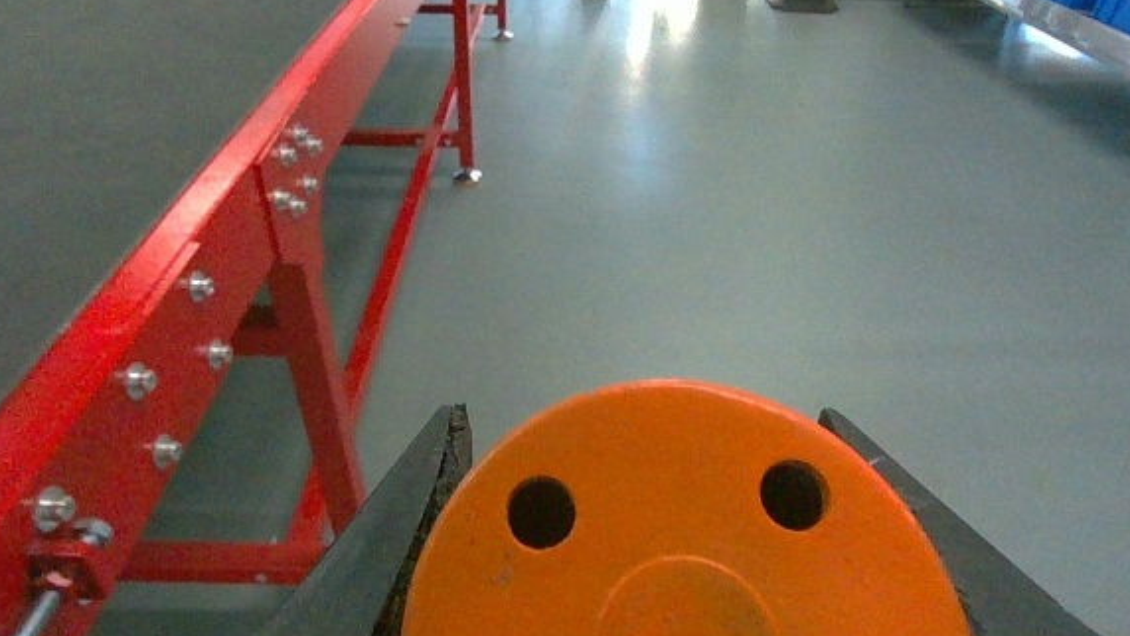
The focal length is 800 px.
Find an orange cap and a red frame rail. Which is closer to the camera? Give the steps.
Orange cap: pixel (688, 563), depth ≈ 6.3 cm
Red frame rail: pixel (311, 149), depth ≈ 76.3 cm
Comparison: 6.3 < 76.3
Answer: orange cap
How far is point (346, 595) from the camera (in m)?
0.065
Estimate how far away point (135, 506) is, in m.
0.431
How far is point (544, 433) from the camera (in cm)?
6.8
